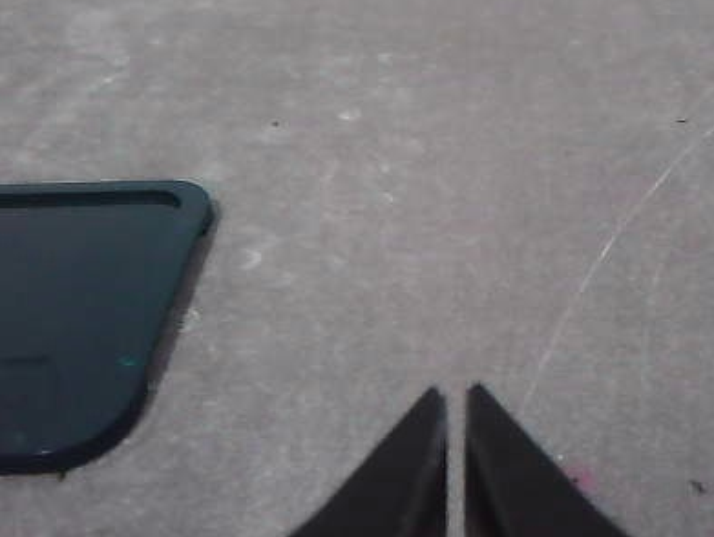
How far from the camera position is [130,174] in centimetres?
41.6

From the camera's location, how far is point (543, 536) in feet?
0.265

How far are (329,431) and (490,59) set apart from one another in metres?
0.317

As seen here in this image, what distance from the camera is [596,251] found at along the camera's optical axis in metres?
0.342

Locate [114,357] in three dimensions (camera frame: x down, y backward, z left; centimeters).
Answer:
(3.1, -30.6, 8.5)

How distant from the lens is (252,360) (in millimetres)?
305

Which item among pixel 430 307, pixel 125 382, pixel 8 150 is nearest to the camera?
pixel 125 382

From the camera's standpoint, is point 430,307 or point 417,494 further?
point 430,307

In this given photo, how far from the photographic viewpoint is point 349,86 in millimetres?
488

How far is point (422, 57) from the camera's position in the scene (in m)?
0.520

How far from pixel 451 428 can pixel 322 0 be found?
16.81 inches

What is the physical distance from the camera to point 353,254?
35.3 centimetres

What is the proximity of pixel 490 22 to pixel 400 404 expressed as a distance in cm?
36.5

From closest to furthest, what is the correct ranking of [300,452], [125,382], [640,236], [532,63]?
[300,452]
[125,382]
[640,236]
[532,63]

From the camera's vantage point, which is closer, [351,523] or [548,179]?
[351,523]

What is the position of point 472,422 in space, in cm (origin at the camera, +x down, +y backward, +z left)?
(2.0, -10.8, -1.5)

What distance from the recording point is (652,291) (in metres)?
0.320

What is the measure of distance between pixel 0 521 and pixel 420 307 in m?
0.153

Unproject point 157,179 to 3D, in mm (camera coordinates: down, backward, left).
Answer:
(-43, -412, 96)

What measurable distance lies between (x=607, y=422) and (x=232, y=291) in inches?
6.10

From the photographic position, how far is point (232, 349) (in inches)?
12.20

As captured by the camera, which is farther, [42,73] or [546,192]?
[42,73]

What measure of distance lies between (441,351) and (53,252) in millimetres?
171
